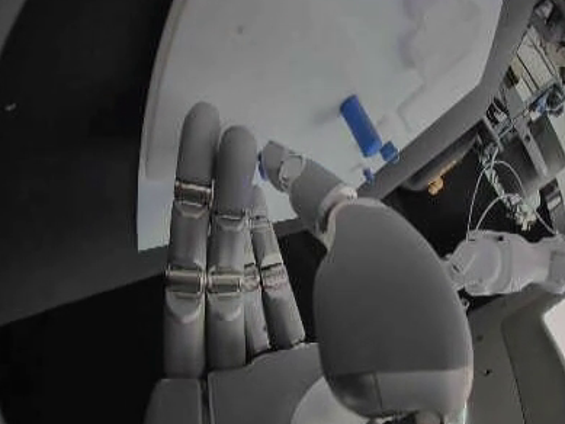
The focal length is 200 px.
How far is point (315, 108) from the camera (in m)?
0.127
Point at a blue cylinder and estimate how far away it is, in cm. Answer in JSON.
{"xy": [355, 113], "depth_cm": 12.7}
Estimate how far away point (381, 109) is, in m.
0.181
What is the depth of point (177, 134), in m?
0.086
